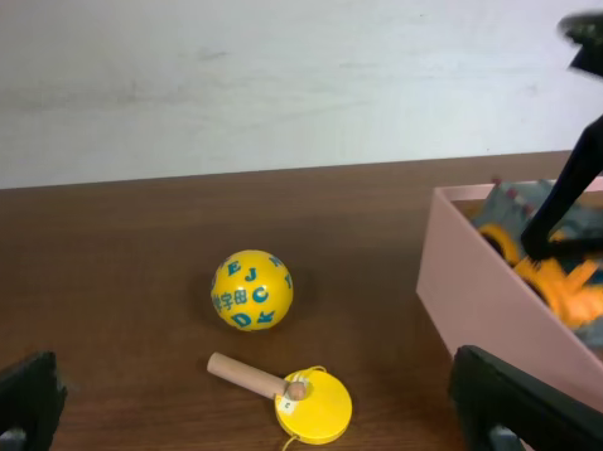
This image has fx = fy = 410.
From the lens, the disc is about 256 mm away.
Straight-line range from the fingertips to the wooden handle: 194 mm.
In its own frame, the gripper should go toward the disc by 34 mm to the right and 149 mm down.
The distance from the fingertips to the yellow lettered ball is 225 mm.
